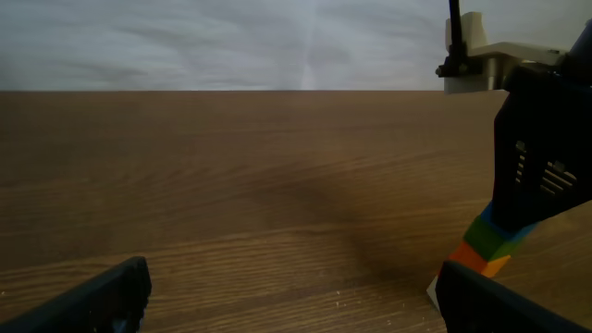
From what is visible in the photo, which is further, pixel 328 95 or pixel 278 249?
pixel 328 95

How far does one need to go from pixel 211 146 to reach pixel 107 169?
0.452ft

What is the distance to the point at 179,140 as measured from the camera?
17.78 inches

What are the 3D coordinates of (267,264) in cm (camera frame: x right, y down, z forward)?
(-2.1, 9.5, 29.5)

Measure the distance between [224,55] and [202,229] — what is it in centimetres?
38.2

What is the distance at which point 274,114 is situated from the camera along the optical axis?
0.557 metres

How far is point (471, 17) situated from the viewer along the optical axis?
20.9cm

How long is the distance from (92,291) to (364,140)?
486mm

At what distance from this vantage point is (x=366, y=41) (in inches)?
25.19

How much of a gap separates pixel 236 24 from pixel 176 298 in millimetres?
476

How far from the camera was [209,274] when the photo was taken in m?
0.279

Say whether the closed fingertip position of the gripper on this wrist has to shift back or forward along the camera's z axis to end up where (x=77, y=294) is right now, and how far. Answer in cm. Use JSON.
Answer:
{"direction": "back", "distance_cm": 2.5}

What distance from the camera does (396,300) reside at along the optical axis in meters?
0.279

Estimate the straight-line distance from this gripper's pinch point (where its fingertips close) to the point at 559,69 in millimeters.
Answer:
174

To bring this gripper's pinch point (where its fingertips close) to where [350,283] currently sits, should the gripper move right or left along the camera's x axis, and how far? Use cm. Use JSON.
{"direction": "right", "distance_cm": 5.8}

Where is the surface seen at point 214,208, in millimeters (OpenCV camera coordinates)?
(-87, 48, 347)

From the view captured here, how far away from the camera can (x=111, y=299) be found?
0.080 m

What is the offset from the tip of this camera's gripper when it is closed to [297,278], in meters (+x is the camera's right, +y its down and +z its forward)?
(0.007, 0.071, 0.189)

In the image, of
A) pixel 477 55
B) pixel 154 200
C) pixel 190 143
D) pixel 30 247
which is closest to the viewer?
pixel 477 55

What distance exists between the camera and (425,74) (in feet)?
2.421

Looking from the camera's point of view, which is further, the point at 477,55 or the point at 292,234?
the point at 292,234

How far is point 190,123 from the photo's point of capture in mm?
496

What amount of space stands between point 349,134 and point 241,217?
0.888 feet

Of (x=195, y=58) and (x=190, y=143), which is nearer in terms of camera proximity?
(x=190, y=143)

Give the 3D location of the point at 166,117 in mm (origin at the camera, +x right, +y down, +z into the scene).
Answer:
(-205, -82, 501)

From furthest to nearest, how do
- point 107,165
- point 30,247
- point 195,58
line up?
point 195,58 → point 107,165 → point 30,247
